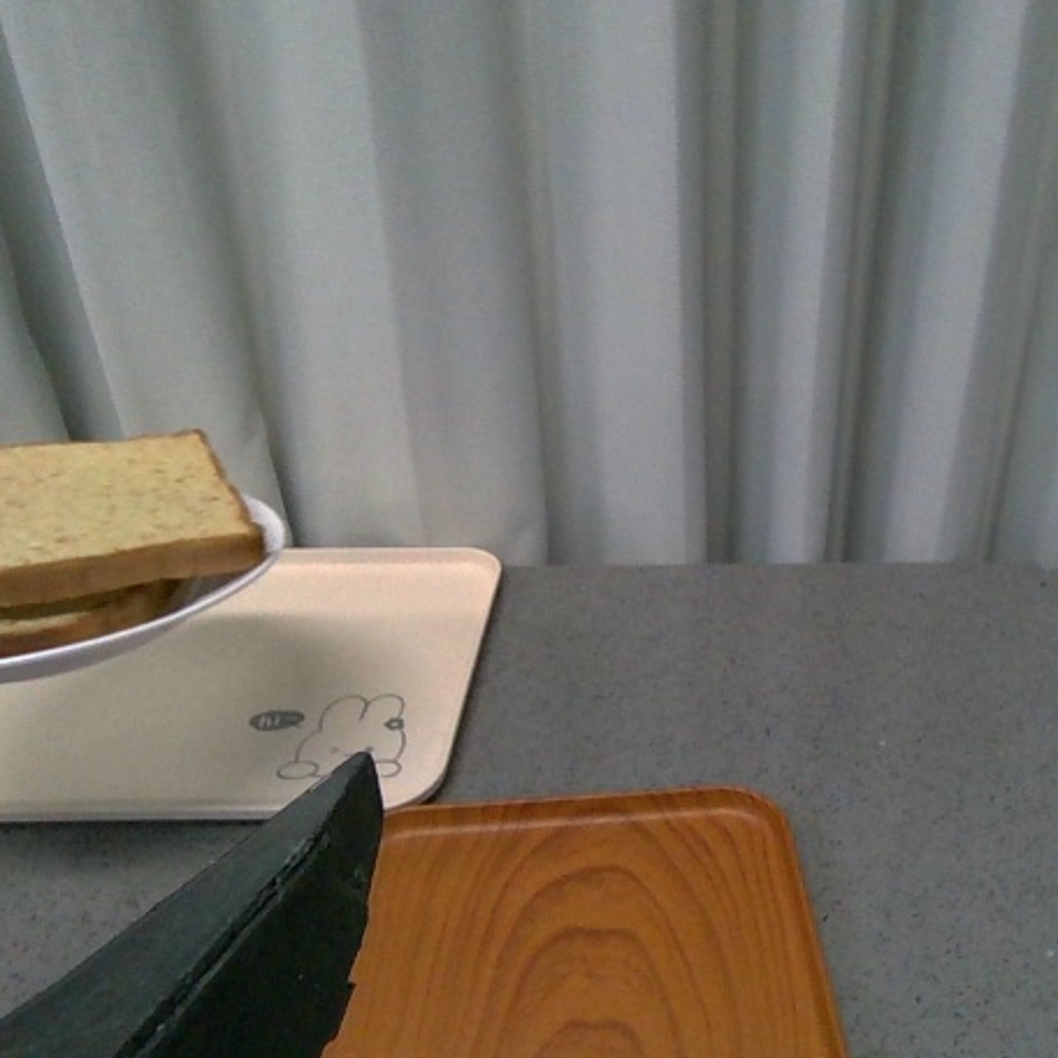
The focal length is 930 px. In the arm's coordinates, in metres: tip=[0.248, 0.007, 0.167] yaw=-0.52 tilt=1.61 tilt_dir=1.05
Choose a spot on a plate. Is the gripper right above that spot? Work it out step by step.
Plate: at (198, 592)
Going straight down, the gripper lands: below the image
Error right in the image ≈ -0.227 m
Error up in the image ≈ 0.288 m
Image right, in the arm's axes = (cos(yaw), sin(yaw)) = (cos(-0.52), sin(-0.52)) = (0.868, -0.497)
Image up, in the arm's axes = (-sin(yaw), cos(yaw)) = (0.497, 0.868)
Move = error right × image right + error up × image up = -0.227 × (0.868, -0.497) + 0.288 × (0.497, 0.868) = (-0.054, 0.363) m
New position = tip + move = (0.248, 0.007) + (-0.054, 0.363) = (0.194, 0.370) m
Length of the move = √((-0.054)² + 0.363²) = 0.367 m
Lined up (within 0.02 m)? 0.367 ≥ 0.02, so no
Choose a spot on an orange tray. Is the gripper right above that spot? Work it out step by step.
Orange tray: at (585, 952)
Going straight down, the gripper lands: below the image
Error right in the image ≈ -0.051 m
Error up in the image ≈ 0.198 m
Image right, in the arm's axes = (cos(yaw), sin(yaw)) = (cos(-0.52), sin(-0.52)) = (0.868, -0.497)
Image up, in the arm's axes = (-sin(yaw), cos(yaw)) = (0.497, 0.868)
Move = error right × image right + error up × image up = -0.051 × (0.868, -0.497) + 0.198 × (0.497, 0.868) = (0.054, 0.197) m
New position = tip + move = (0.248, 0.007) + (0.054, 0.197) = (0.302, 0.204) m
Length of the move = √(0.054² + 0.197²) = 0.204 m
Lined up (within 0.02 m)? 0.204 ≥ 0.02, so no
